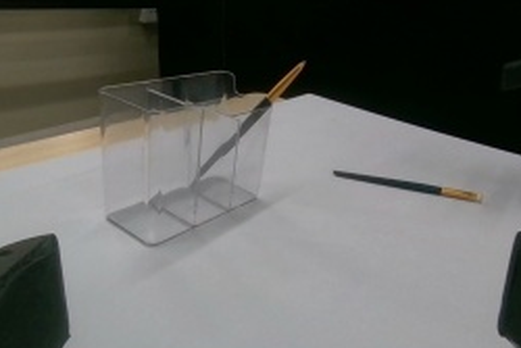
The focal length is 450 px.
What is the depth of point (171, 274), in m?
0.303
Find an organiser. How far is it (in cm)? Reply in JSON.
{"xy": [184, 126], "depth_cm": 30.0}
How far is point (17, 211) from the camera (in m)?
0.352
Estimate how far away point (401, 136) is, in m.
0.603
